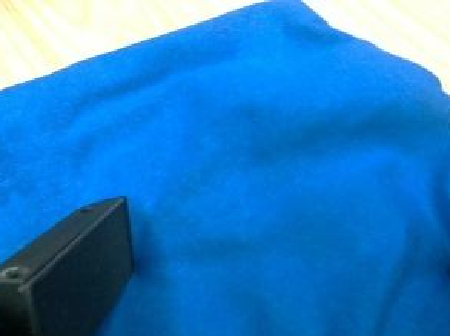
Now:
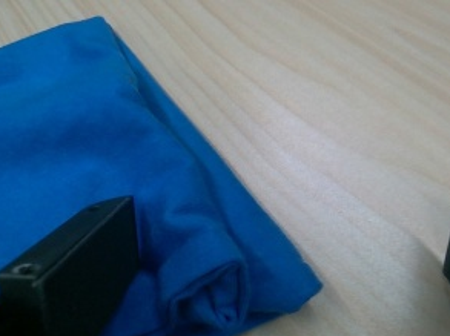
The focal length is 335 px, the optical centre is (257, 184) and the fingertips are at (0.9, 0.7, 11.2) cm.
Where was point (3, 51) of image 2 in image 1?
[215, 24]
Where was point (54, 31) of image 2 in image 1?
[259, 7]
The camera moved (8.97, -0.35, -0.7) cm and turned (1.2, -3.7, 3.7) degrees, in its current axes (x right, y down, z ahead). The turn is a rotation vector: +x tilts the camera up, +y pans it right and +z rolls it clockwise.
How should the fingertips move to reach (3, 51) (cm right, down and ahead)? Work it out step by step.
In image 1: (215, 24)
Lens distortion: small
Without the rotation = (215, 24) rotated by (-1.2, 3.7, -3.7) degrees = (227, 36)
Parallax in x = 227 − 3 = 224 px
Pixels from centre = 227 − 257 = -30 px
Depth = (focal length × move right − pixels from centre × move ahead) ÷ parallax = (335 × 8.97 − (-30) × (-0.7)) ÷ 224 = (3004.95 − 21) ÷ 224 = 2983.95 ÷ 224 = 13.3 cm
Right of the camera = (x − centre x) × depth ÷ focal length = (3 − 257) × 13.3 ÷ 335 = -10.1 cm
Down from the camera = (y − centre y) × depth ÷ focal length = (51 − 184) × 13.3 ÷ 335 = -5.3 cm
Offset = (right, down, depth) − fingertips = (-10.1, -5.3, 13.3) − (0.9, 0.7, 11.2) = (-11.0, -6.0, 2.1) cm
Between the fingers? no
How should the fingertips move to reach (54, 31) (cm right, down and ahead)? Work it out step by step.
In image 1: (259, 7)
Lens distortion: small
Without the rotation = (259, 7) rotated by (-1.2, 3.7, -3.7) degrees = (269, 15)
Parallax in x = 269 − 54 = 215 px
Pixels from centre = 269 − 257 = 12 px
Depth = (focal length × move right − pixels from centre × move ahead) ÷ parallax = (335 × 8.97 − 12 × (-0.7)) ÷ 215 = (3004.95 − (-8.4)) ÷ 215 = 3013.35 ÷ 215 = 14.0 cm
Right of the camera ≈ -8.6 cm
Down from the camera ≈ -6.5 cm
Offset = (right, down, depth) − fingertips = (-8.6, -6.5, 14.0) − (0.9, 0.7, 11.2) = (-9.5, -7.2, 2.8) cm
Between the fingers? no
